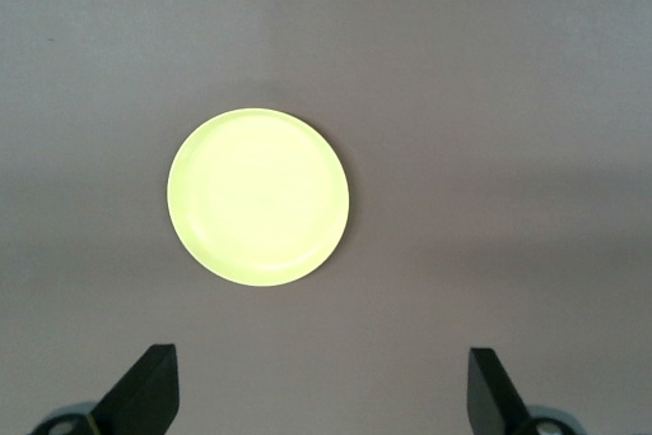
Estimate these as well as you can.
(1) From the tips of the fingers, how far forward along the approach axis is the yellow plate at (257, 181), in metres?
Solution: 0.353
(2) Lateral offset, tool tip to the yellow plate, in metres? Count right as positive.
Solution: -0.093
